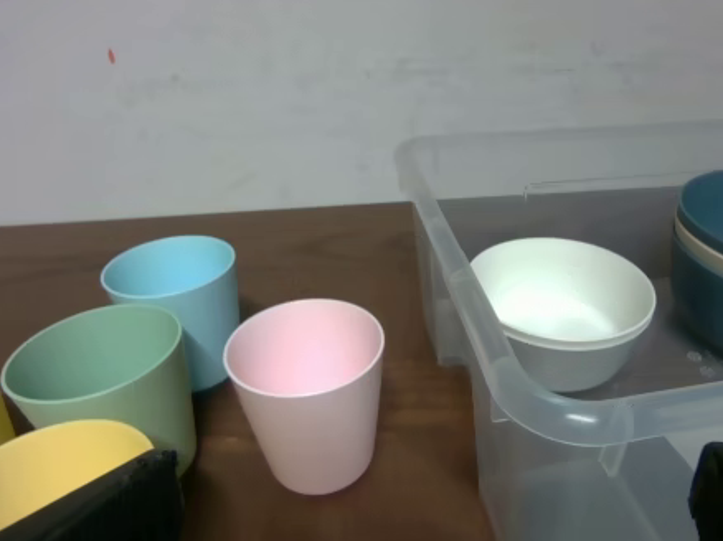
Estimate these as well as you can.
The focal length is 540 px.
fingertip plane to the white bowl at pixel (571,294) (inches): 10.9
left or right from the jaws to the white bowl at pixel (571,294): right
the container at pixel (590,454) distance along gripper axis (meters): 0.048
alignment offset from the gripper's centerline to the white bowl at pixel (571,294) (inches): 4.2 right, 4.2 down
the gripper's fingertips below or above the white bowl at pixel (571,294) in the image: below
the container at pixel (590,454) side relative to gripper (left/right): right
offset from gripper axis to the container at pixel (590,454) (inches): 1.9 right, 1.6 down
